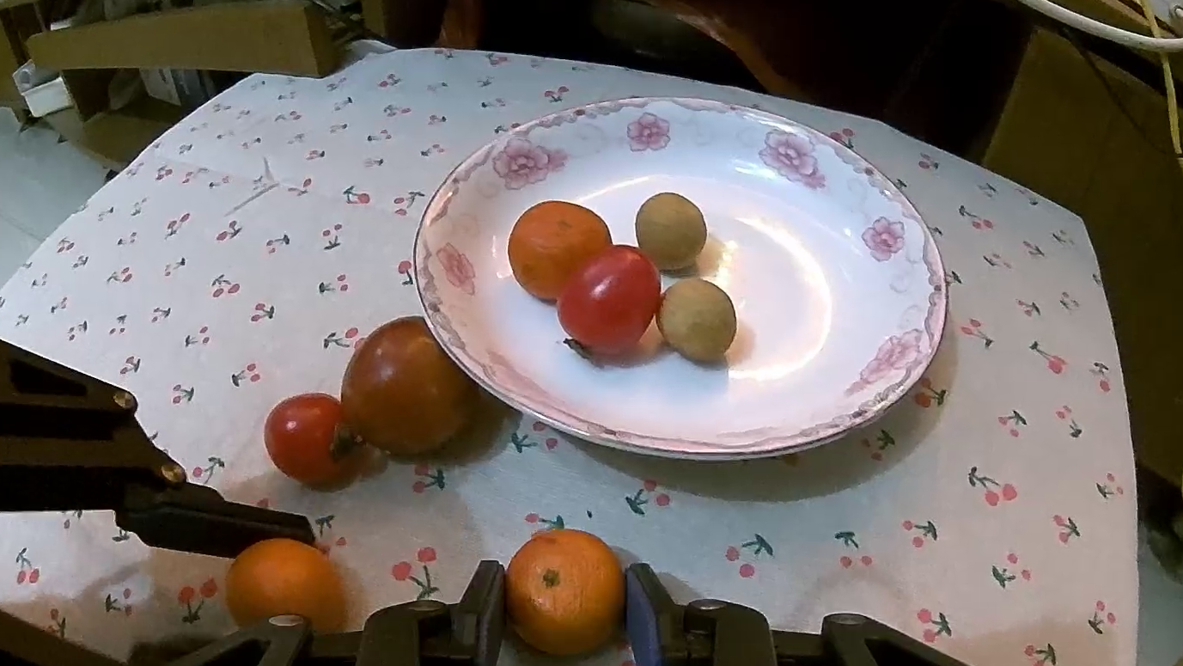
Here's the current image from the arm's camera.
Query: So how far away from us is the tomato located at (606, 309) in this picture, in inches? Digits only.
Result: 7.5
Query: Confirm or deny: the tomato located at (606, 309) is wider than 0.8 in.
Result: Yes
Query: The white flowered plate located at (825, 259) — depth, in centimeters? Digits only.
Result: 22.7
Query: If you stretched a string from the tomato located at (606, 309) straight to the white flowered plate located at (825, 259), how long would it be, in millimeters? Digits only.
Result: 99
